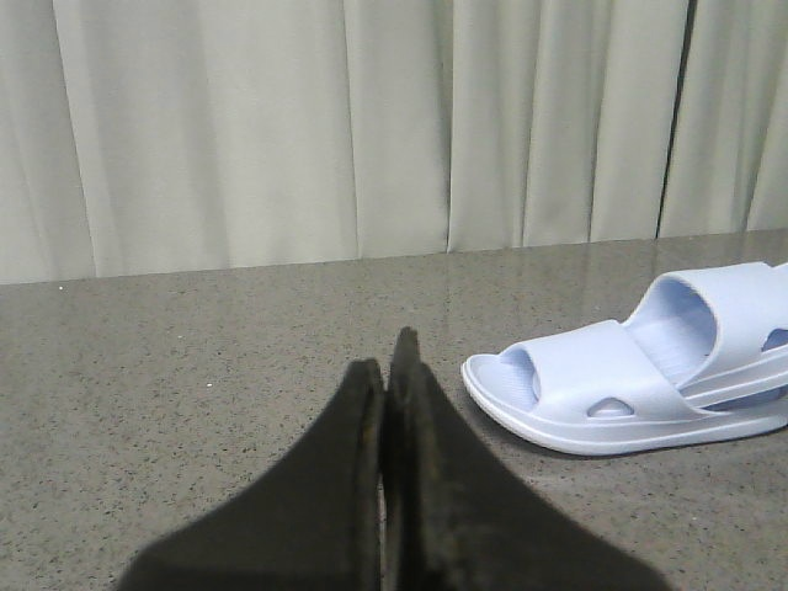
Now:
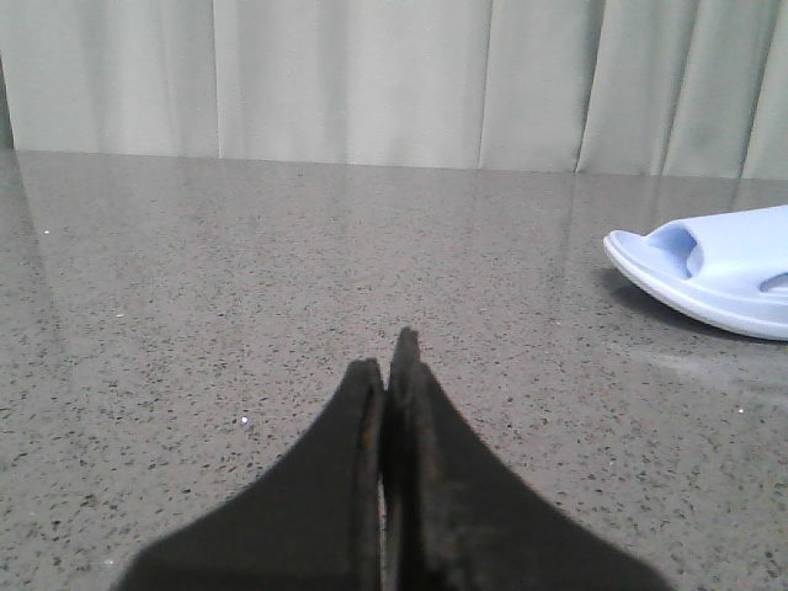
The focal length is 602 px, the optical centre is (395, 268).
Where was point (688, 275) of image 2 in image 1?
[534, 398]
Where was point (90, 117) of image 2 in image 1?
out of view
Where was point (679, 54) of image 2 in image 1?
[523, 143]
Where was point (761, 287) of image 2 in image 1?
[588, 412]
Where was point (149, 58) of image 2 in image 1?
[10, 185]
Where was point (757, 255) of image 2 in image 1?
[583, 383]
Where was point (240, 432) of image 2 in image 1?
out of view
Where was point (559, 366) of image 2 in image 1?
hidden
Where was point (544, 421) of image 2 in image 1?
out of view
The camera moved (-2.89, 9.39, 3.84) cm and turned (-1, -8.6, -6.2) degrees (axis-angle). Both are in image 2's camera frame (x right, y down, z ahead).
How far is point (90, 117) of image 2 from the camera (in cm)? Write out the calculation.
In image 1: out of view, so can't triangulate
Depth by eye ≈ 71.6 cm
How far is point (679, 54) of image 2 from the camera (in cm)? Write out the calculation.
In image 1: (523, 143)
Lens distortion: small
Without the rotation = (523, 143) rotated by (1, 8.6, 6.2) degrees = (636, 146)
Shift in y = 146 - 54 = 92 px
Pixels from centre = 146 - 268 = -122 px
Depth = (focal length * move down - pixels from centre * move ahead) / shift = (602 * 9.39 - (-122) * 3.84) / 92 = (5652.78 - (-468.48)) / 92 = 6121.26 / 92 = 66.5 cm
